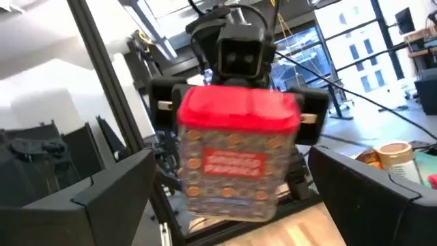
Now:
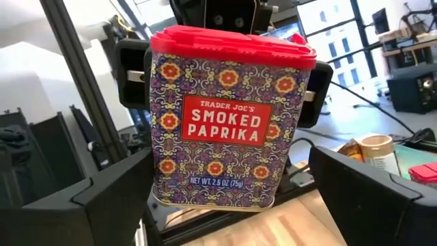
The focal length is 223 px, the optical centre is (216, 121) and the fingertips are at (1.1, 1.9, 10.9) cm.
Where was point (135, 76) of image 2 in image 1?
[164, 105]
